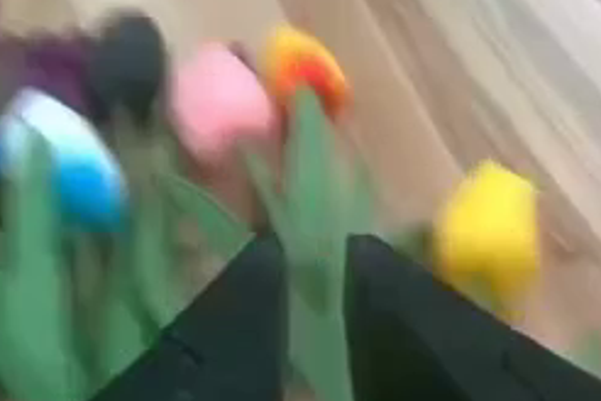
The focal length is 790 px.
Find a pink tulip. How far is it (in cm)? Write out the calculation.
Location: (223, 111)
Endpoints: (172, 123), (257, 81)
Span in the image = √((257 - 172)² + (123 - 81)²) = 95 px
Actual span ≈ 3.3 cm
Depth = focal length × actual span / span in the image = 790 × 3.3 / 95 = 27.4 cm
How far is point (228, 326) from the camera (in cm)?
7.6
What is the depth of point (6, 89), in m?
0.27
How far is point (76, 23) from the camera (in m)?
0.35
